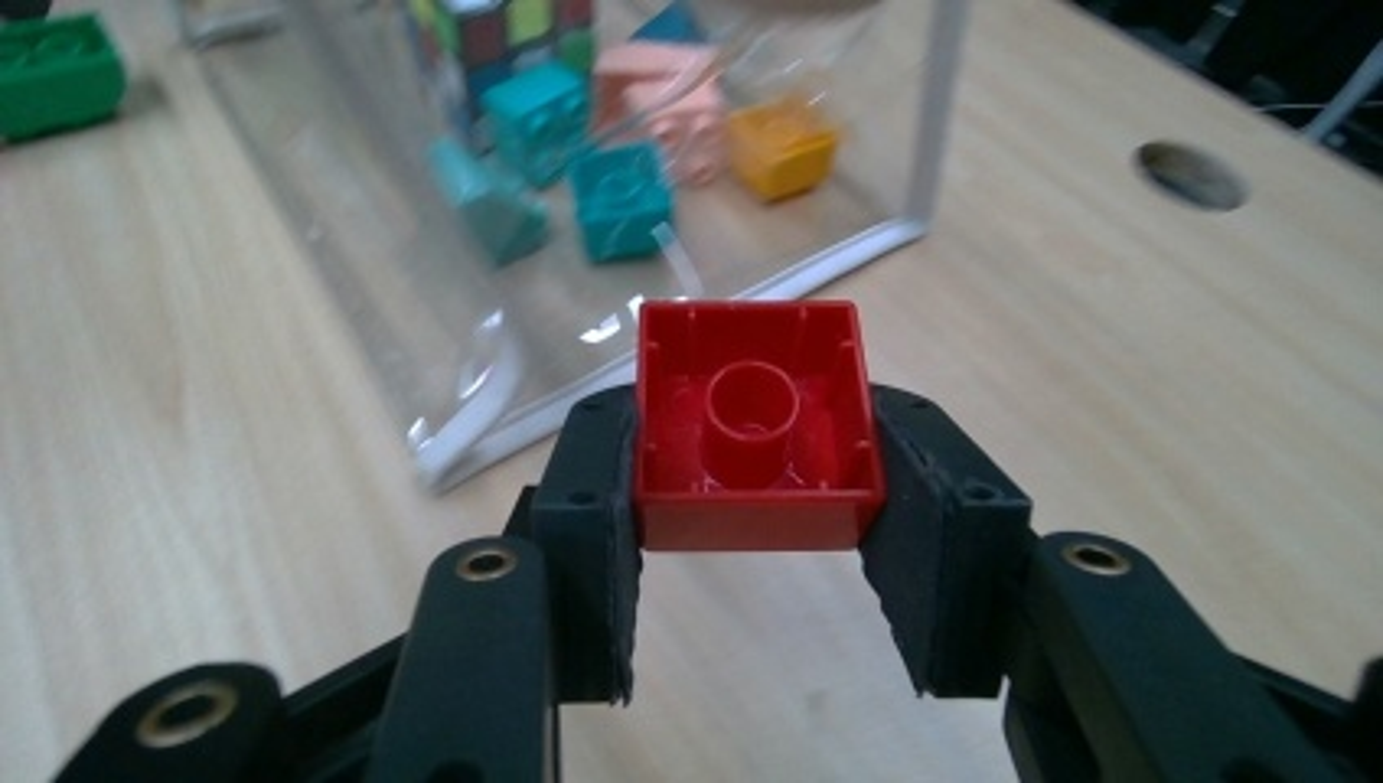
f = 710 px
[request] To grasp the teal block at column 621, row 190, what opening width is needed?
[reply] approximately 1.2 in
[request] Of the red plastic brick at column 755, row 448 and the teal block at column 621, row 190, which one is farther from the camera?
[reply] the teal block
